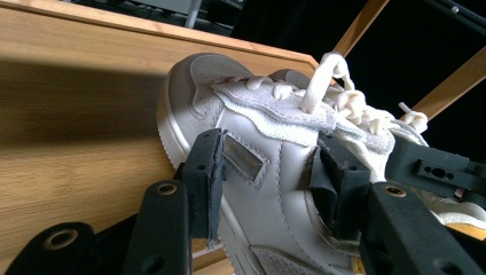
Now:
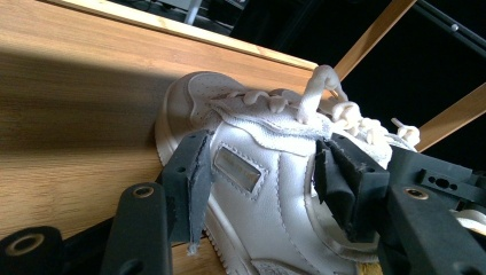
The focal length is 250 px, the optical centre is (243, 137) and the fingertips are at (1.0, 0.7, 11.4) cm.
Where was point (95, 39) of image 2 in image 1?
[98, 46]
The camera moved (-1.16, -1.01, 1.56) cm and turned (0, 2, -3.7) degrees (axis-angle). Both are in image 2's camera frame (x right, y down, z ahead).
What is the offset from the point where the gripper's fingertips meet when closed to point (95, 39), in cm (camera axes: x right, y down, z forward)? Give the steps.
In image 1: (98, 46)
Lens distortion: small
Without the rotation = (98, 46) rotated by (0, -2, 3.7) degrees = (92, 34)
Disparity in y = 34 - 39 = -5 px, too small to triangulate
Depth by eye: about 17.7 cm
Right of the camera = (x - centre x) * depth / focal length = (95 - 243) * 17.7 / 250 = -10.5 cm
Down from the camera = (y - centre y) * depth / focal length = (39 - 137) * 17.7 / 250 = -6.9 cm
Offset = (right, down, depth) - fingertips = (-10.5, -6.9, 17.7) - (1.0, 0.7, 11.4) = (-11.5, -7.6, 6.3) cm
Is that point where the fingertips would close? no
